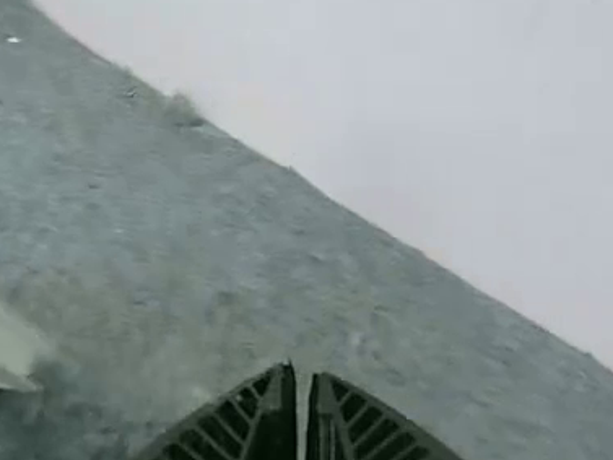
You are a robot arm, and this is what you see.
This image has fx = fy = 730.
> Looking at this photo, what's the depth of the spot at pixel x=561, y=207? No need to be exact.
Looks like 19 inches.
> Looking at this photo, what's the depth of the spot at pixel x=529, y=446? No need to be exact.
Looks like 17 inches.
> Looking at this photo, what's the depth of the spot at pixel x=378, y=322? No need to be exact.
Looks like 19 inches.
> Looking at this photo, what's the depth of the spot at pixel x=166, y=447? No need to be exact.
Looks like 4 inches.
> Looking at this photo, what's the depth of the spot at pixel x=426, y=57? No need to be exact.
Looks like 20 inches.
> Looking at this photo, what's the depth of the spot at pixel x=421, y=376? No need to be exact.
Looks like 18 inches.
> Along the viewing direction, how far away is the spot at pixel x=506, y=119? No need to be exact.
Close to 19 inches.
